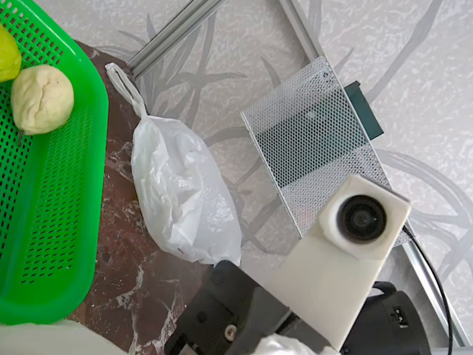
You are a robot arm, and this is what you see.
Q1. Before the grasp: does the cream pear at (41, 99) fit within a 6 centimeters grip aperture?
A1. No.

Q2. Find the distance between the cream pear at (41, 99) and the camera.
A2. ~16.7 inches.

